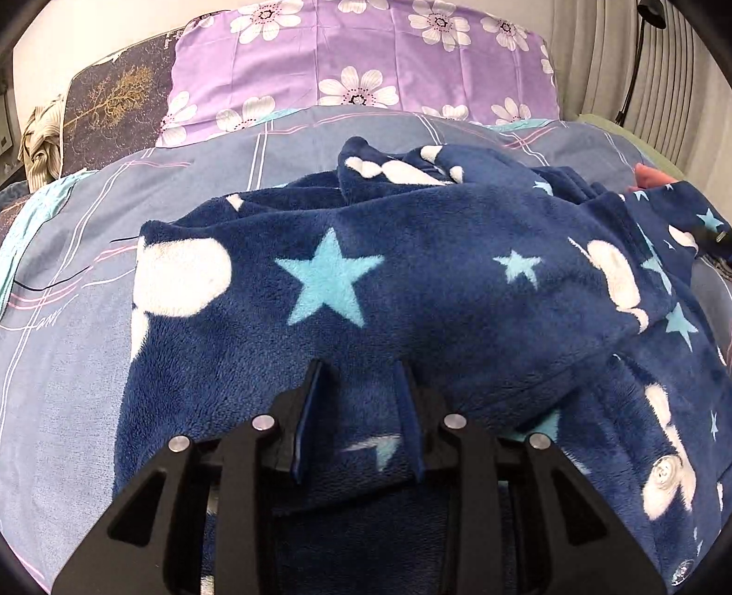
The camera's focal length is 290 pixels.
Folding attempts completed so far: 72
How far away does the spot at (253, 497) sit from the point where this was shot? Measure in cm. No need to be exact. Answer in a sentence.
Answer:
The spot at (253, 497) sits about 5 cm away.
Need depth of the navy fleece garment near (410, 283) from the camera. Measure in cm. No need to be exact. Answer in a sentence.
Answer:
Its depth is about 13 cm.
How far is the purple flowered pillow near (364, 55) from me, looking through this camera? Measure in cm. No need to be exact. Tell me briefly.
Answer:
Looks like 65 cm.
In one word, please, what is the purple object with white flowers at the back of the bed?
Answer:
Pillow
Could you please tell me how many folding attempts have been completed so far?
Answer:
72 attempts
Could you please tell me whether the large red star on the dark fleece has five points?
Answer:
Yes, but it's light blue, not red.
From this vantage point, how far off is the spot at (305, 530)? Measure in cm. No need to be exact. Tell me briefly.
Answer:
Roughly 7 cm from the viewpoint.
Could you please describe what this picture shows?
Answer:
A black two-fingered gripper is positioned over a soft, patterned navy fleece item lying on a bed.
